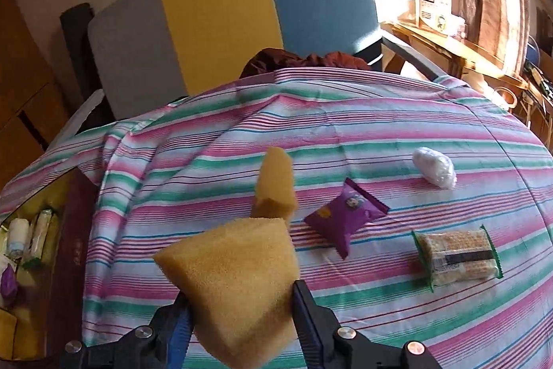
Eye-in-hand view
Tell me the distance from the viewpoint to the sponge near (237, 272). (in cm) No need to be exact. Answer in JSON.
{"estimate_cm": 10}

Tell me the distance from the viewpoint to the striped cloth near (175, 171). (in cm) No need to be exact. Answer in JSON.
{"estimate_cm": 31}

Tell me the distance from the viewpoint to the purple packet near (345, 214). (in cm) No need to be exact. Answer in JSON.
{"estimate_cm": 19}

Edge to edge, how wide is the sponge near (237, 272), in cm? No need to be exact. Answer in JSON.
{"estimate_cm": 5}

